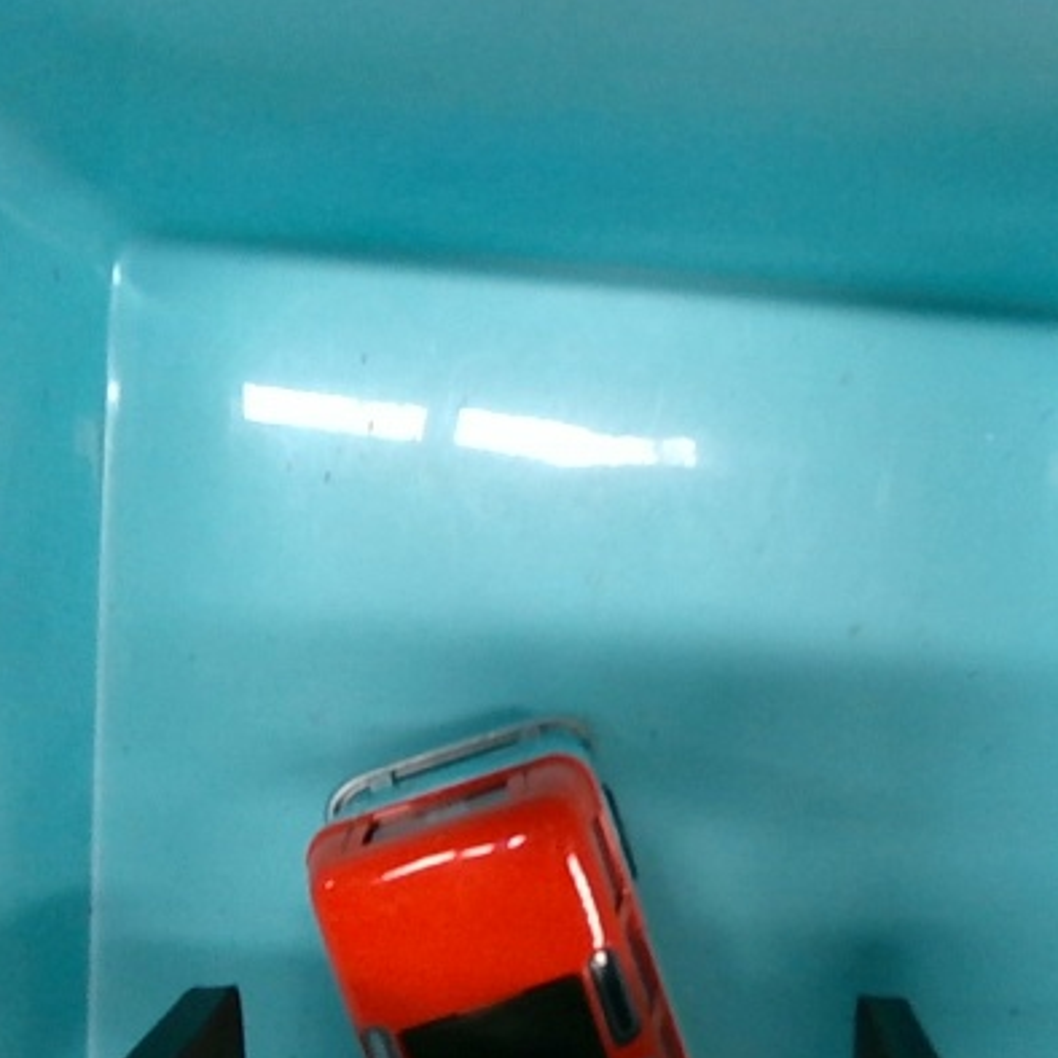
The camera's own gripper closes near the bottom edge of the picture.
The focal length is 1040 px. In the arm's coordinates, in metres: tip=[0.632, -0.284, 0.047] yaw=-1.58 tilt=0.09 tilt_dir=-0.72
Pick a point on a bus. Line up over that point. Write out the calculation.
Bus: pixel (500, 938)
Where the gripper would land: (558, 1021)
Gap right in the picture: about -0.008 m
Gap up in the picture: about 0.019 m
Picture right, in the arm's axes = (cos(yaw), sin(yaw)) = (cos(-1.58), sin(-1.58)) = (-0.009, -1.000)
Picture up, in the arm's axes = (-sin(yaw), cos(yaw)) = (1.000, -0.009)
Move = gap right * picture right + gap up * picture up = -0.008 * (-0.009, -1.000) + 0.019 * (1.000, -0.009) = (0.019, 0.008) m
Goal = tip + move = (0.632, -0.284) + (0.019, 0.008) = (0.651, -0.276) m
Length of the move = sqrt(0.019^2 + 0.008^2) = 0.021 m
Lined up before the move (within 0.02 m)? 0.021 >= 0.02, so no
